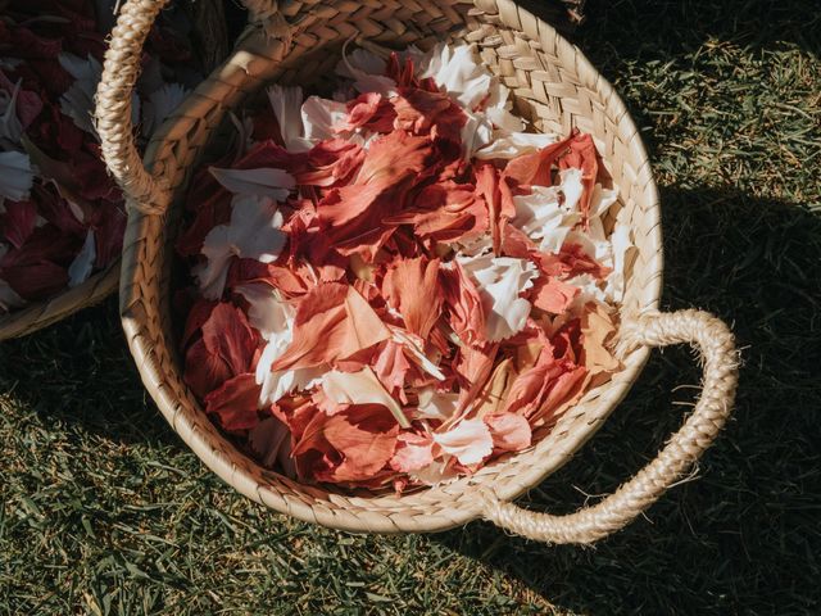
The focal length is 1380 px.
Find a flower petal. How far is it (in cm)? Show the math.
Pixel: (467, 442)
Edge pixels: (434, 439), (491, 442)
Apparent size = sqrt((491 - 434)^2 + (442 - 439)^2) = 57 px
Physical size: about 2.5 cm
Depth = focal length * physical size / apparent size = 1380 * 2.5 / 57 = 60.5 cm
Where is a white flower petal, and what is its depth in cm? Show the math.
Pixel: (240, 241)
Edge pixels: (199, 285), (275, 203)
Apparent size = sqrt((275 - 199)^2 + (285 - 203)^2) = 112 px
Physical size: about 5.0 cm
Depth = focal length * physical size / apparent size = 1380 * 5.0 / 112 = 61.6 cm
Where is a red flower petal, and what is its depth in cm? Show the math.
Pixel: (331, 327)
Edge pixels: (271, 367), (370, 306)
Apparent size = sqrt((370 - 271)^2 + (367 - 306)^2) = 116 px
Physical size: about 5.1 cm
Depth = focal length * physical size / apparent size = 1380 * 5.1 / 116 = 60.7 cm
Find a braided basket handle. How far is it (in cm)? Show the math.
Pixel: (667, 457)
Edge pixels: (554, 542), (731, 334)
Apparent size = sqrt((731 - 554)^2 + (542 - 334)^2) = 273 px
Physical size: about 10.7 cm
Depth = focal length * physical size / apparent size = 1380 * 10.7 / 273 = 54.1 cm
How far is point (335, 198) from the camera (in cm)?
61.3
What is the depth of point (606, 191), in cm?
62.8
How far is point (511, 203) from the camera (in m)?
0.615
